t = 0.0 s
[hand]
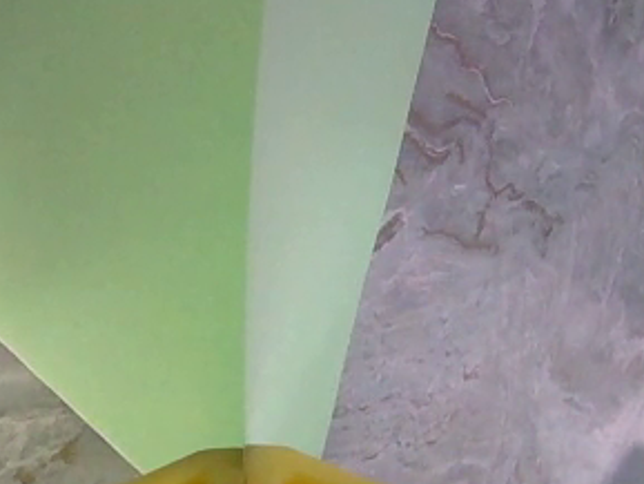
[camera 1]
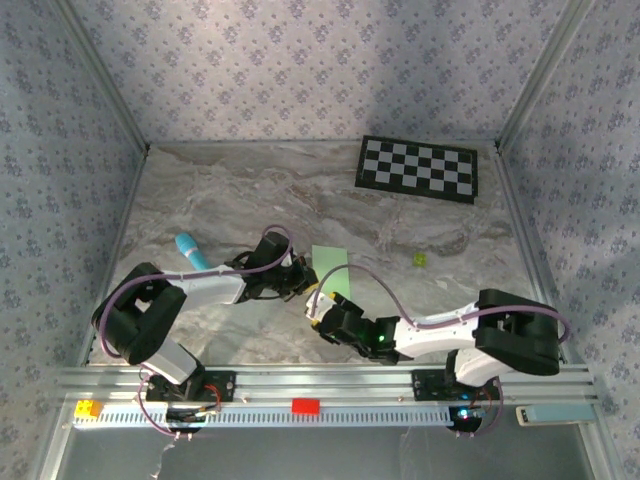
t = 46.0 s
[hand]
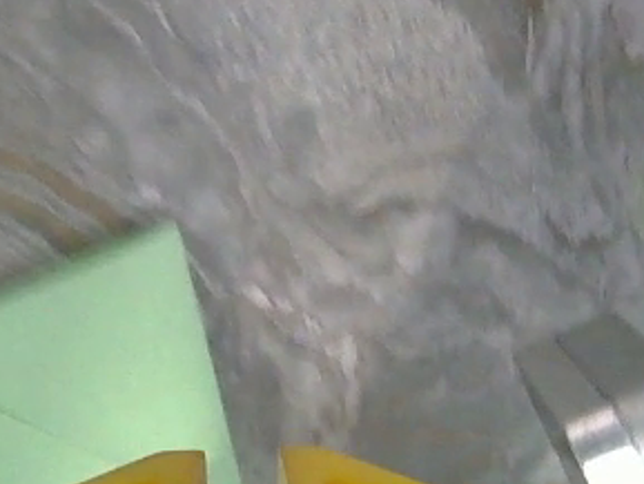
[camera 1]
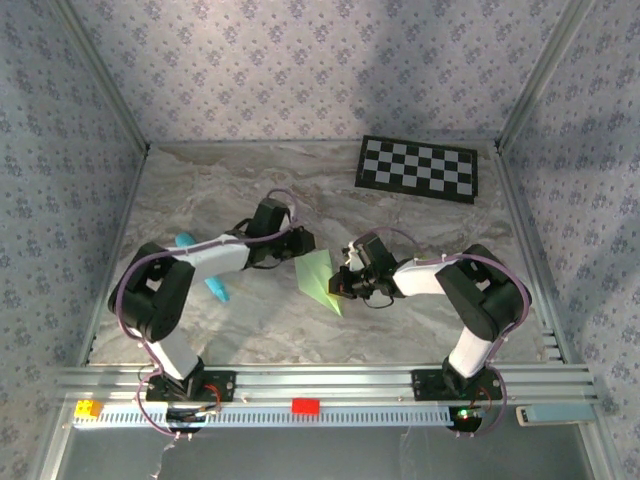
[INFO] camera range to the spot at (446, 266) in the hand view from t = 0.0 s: 22 centimeters
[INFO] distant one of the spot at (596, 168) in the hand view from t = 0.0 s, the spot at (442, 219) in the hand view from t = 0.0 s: the spot at (596, 168) in the hand view from t = 0.0 s
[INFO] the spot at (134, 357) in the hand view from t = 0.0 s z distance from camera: 9 centimeters
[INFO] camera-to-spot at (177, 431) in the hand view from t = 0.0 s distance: 9 centimeters
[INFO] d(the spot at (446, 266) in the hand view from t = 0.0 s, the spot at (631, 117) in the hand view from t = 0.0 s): 12 centimeters
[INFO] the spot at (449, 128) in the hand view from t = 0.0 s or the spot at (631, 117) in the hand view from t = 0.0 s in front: the spot at (449, 128) in the hand view from t = 0.0 s
